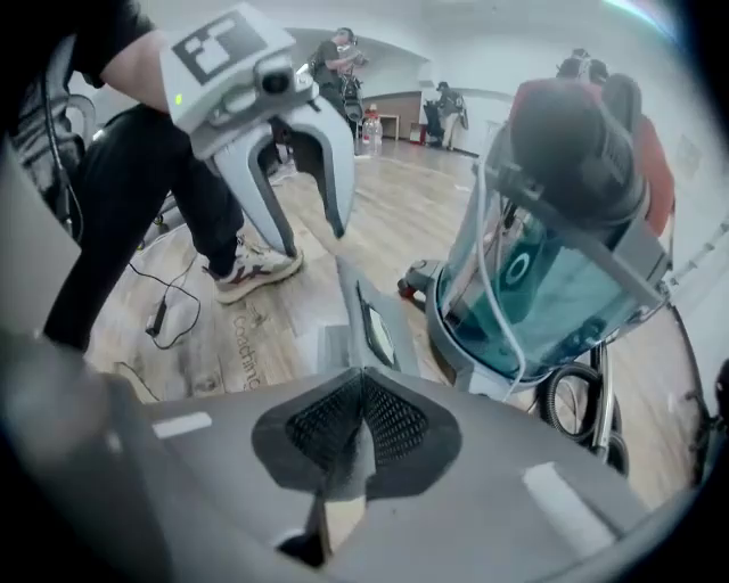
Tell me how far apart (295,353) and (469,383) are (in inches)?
12.81

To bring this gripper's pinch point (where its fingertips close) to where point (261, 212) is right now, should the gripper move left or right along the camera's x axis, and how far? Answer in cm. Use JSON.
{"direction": "left", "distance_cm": 6.6}

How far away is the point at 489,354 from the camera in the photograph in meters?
0.215

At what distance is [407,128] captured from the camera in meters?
3.463

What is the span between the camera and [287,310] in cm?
40.6

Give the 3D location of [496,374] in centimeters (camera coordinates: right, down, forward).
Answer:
(20.3, 13.8, 21.3)

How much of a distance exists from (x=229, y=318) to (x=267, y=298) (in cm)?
11.7

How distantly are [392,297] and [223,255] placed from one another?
16.64 inches

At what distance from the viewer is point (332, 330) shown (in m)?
0.371

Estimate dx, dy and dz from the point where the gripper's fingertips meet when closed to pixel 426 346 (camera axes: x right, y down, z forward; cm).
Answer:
(14.1, 8.2, 24.9)

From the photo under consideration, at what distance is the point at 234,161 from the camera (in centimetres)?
9.0

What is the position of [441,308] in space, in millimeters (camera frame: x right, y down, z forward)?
(140, 42, 301)

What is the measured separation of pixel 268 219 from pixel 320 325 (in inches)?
12.05

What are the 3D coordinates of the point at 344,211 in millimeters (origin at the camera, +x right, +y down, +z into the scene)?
(-16, -56, 124)

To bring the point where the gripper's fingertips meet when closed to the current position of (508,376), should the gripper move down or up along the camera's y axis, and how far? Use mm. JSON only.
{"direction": "down", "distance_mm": 89}

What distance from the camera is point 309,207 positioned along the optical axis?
2.668 feet

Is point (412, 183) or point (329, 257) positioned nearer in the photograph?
point (329, 257)

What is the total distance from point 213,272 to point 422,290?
51.0 cm

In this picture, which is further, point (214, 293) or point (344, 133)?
point (214, 293)

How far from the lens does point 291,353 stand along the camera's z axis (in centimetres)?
33.5

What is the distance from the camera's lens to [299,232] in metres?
0.648

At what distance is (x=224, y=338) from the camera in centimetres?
34.8

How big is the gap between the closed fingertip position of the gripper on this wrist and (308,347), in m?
0.275

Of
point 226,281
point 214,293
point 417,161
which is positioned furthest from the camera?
point 417,161

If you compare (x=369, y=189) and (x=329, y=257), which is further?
(x=369, y=189)

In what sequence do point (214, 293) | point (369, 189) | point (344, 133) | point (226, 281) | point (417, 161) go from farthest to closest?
point (417, 161), point (369, 189), point (214, 293), point (226, 281), point (344, 133)

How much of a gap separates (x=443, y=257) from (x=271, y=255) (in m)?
0.534
